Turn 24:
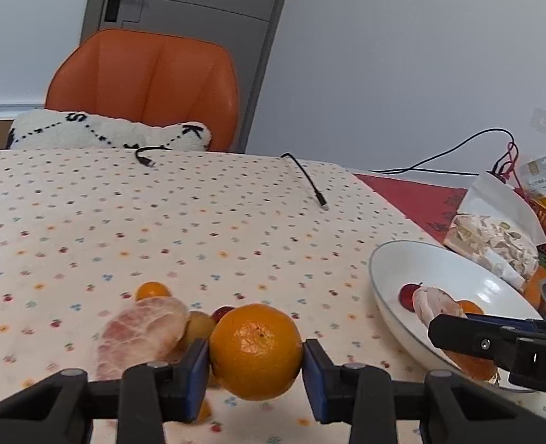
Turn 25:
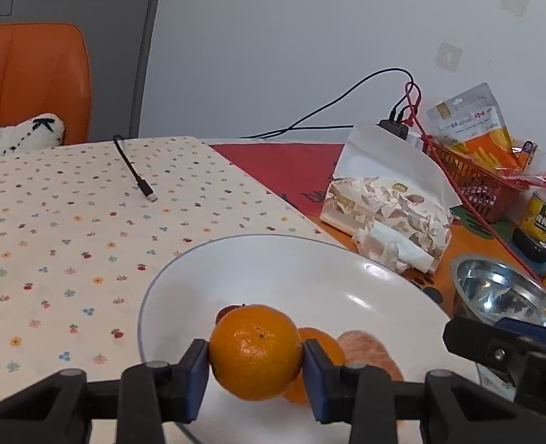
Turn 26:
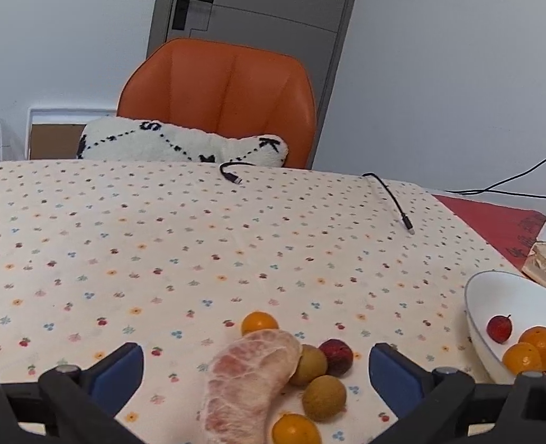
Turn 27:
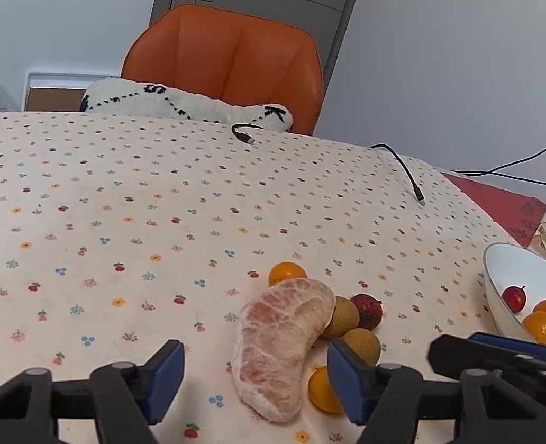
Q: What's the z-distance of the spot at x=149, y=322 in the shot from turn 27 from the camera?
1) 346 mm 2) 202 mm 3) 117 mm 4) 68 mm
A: 2
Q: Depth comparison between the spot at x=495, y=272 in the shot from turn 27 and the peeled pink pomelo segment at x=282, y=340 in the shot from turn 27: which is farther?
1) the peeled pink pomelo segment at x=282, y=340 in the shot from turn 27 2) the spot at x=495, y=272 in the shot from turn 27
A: 2
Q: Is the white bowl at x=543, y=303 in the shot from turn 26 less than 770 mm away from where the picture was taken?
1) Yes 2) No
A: 1
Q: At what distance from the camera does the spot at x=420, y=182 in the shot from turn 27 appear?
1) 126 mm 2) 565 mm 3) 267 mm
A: 2
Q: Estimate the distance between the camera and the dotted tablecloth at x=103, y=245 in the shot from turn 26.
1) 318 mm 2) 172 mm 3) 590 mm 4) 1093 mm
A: 1
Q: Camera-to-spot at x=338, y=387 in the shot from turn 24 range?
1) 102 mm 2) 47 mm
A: 1
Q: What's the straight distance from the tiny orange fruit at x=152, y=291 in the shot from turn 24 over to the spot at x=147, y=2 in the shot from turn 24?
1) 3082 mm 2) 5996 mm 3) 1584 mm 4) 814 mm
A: 3
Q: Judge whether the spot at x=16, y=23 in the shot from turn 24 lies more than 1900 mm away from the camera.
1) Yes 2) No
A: 2
